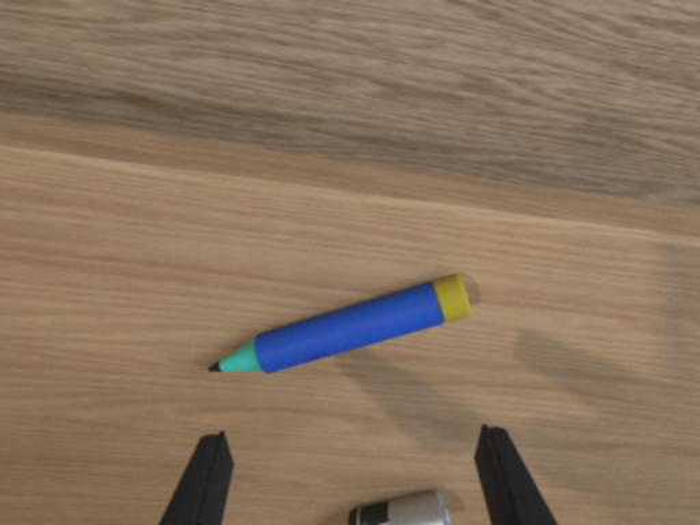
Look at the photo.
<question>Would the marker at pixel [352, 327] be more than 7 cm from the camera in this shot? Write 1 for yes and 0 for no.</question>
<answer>1</answer>
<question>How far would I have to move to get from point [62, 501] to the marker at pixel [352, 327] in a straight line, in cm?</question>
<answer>20.3</answer>
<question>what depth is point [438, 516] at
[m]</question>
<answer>0.220</answer>
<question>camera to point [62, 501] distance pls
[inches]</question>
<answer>9.2</answer>
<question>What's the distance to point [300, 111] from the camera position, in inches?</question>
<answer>28.5</answer>
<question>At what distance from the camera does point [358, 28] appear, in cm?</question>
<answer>65.8</answer>
